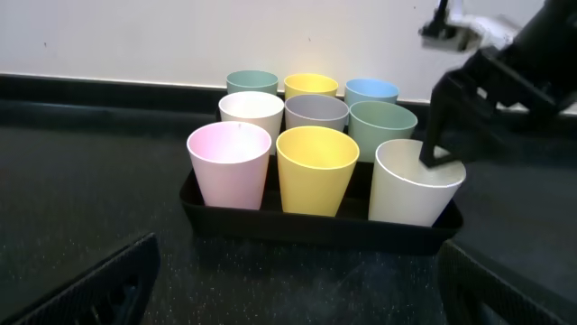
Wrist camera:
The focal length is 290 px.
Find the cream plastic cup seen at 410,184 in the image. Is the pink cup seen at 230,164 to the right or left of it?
left
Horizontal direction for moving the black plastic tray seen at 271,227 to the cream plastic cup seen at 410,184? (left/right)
right
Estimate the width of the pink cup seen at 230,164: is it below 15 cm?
yes
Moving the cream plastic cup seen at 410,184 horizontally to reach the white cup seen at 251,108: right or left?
left
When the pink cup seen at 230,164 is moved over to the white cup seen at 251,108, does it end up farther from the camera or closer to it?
farther
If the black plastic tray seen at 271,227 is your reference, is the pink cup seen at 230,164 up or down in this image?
up
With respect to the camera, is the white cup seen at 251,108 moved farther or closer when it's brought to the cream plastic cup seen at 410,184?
closer
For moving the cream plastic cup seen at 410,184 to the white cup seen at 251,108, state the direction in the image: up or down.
up
